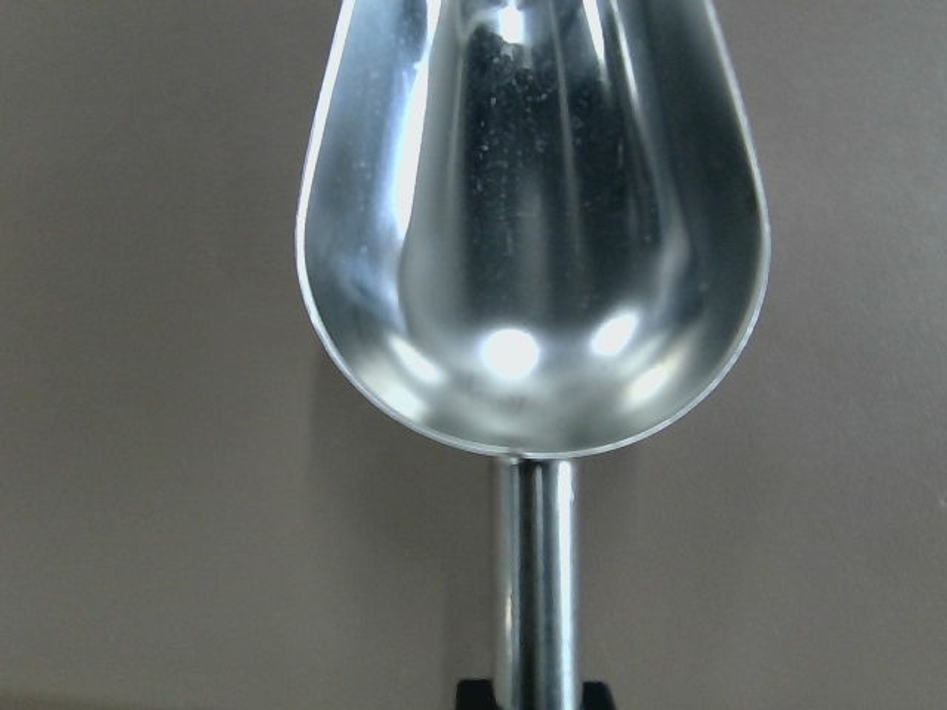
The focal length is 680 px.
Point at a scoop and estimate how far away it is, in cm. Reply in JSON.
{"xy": [534, 232], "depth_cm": 14.7}
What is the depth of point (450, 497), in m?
0.209
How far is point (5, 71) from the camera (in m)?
0.216
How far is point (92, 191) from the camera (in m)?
0.215
